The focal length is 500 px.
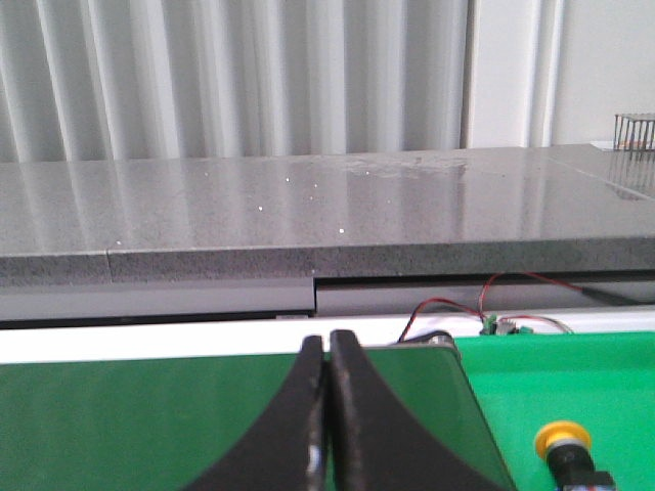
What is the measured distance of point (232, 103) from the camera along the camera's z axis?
114.3cm

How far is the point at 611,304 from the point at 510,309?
0.118m

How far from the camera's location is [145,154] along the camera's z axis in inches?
47.21

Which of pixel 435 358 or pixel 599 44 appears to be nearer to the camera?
pixel 435 358

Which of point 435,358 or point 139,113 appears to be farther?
point 139,113

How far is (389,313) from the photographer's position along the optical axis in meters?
0.602

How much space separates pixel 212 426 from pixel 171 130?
0.953 metres

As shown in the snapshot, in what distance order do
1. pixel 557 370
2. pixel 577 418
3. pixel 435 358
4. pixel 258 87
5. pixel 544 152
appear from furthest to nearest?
pixel 258 87, pixel 544 152, pixel 557 370, pixel 577 418, pixel 435 358

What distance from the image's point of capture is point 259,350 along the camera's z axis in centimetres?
53.2

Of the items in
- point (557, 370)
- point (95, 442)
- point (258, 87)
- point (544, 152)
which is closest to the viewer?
point (95, 442)

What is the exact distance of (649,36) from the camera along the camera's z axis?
109.6 cm

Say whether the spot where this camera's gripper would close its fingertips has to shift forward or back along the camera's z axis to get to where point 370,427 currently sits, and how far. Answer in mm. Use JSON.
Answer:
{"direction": "back", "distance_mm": 42}

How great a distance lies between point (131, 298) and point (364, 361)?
548 mm

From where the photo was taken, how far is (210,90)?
1144 mm

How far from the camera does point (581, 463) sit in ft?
1.098

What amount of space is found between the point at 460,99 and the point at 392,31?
216 mm

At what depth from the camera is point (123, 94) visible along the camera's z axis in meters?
1.145

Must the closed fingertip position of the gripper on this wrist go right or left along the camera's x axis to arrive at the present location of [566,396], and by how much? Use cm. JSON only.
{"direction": "right", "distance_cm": 20.6}

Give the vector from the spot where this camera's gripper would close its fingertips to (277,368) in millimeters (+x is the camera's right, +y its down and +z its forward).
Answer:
(-38, 69, 261)

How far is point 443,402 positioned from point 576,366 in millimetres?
206

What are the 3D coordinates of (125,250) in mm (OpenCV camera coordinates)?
(-221, 18, 562)

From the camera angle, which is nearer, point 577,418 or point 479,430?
point 479,430

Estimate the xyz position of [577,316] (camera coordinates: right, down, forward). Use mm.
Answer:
(286, 94, 574)

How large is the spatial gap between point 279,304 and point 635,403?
364mm

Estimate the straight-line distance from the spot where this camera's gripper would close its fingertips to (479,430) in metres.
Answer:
0.235

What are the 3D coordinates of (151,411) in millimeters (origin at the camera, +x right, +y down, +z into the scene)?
(-114, 118, 337)

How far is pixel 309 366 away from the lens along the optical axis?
94 mm
